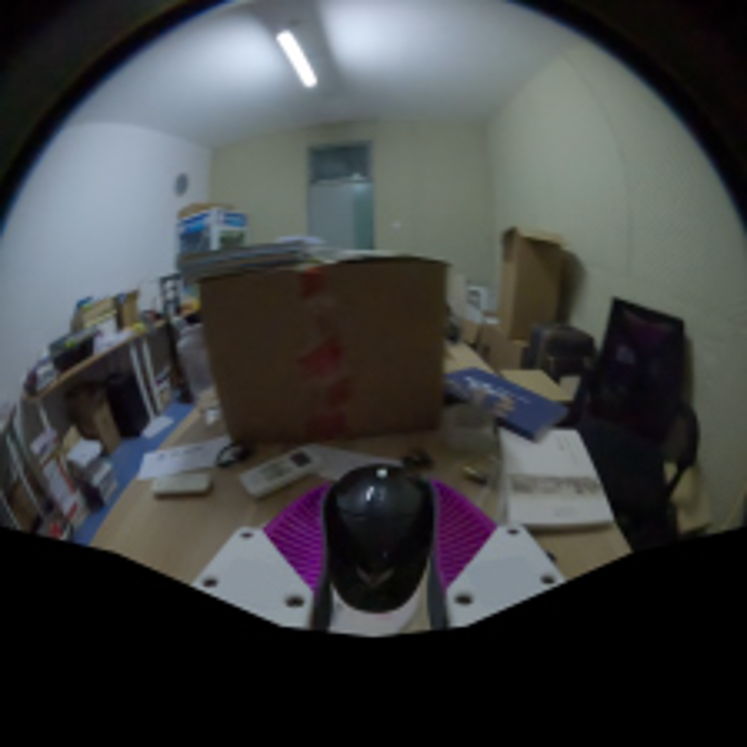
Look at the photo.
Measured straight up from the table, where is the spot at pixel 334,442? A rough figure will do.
0 centimeters

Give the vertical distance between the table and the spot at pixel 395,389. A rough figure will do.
10 centimeters

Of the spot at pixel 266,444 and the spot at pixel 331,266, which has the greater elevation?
the spot at pixel 331,266

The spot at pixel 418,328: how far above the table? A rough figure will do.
20 centimeters

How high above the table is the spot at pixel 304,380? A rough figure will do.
13 centimeters

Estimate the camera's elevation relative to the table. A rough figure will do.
32 centimeters

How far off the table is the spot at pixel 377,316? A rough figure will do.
23 centimeters

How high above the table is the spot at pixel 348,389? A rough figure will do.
11 centimeters

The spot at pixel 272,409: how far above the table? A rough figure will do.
8 centimeters

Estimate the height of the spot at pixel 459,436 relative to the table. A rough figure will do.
3 centimeters

